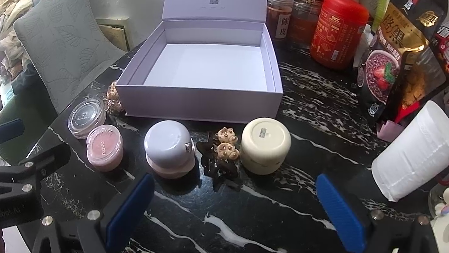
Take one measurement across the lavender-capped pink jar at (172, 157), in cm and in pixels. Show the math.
Actual size ≈ 6.3 cm
Edges: (157, 122), (181, 177)
Size in pixels = √((181 - 157)² + (177 - 122)²) = 60 px
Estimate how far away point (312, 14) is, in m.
0.360
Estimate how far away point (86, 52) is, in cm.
66.1
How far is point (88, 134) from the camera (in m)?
0.195
